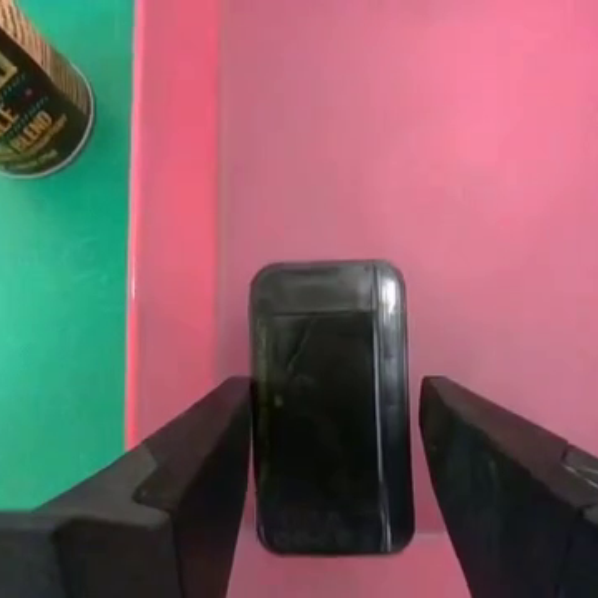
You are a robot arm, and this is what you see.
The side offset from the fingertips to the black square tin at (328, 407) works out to 3 mm left.
